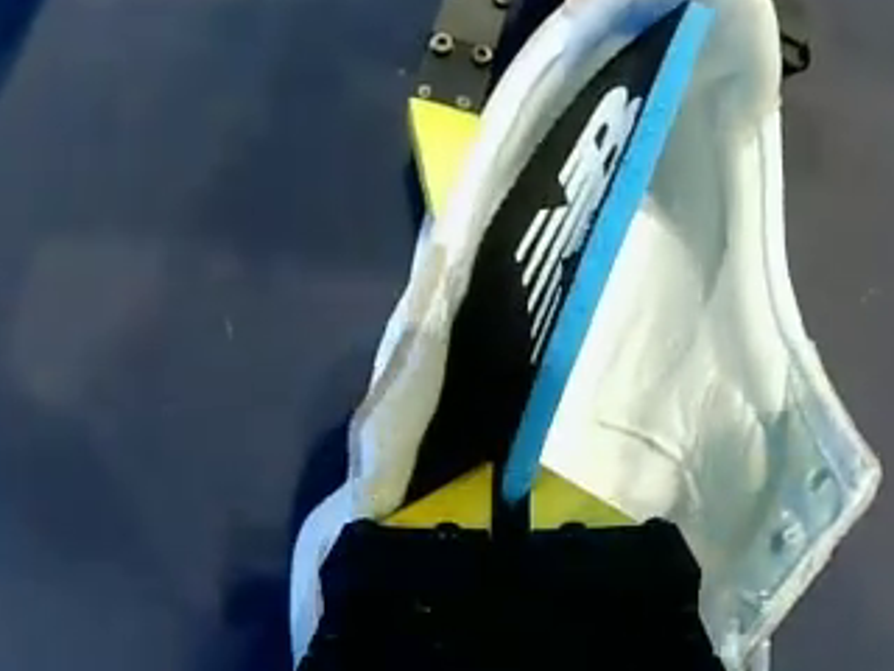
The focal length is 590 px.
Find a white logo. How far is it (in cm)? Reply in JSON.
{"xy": [560, 230], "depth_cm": 10.8}
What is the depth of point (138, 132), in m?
0.20
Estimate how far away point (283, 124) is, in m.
0.21
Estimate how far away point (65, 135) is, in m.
0.20
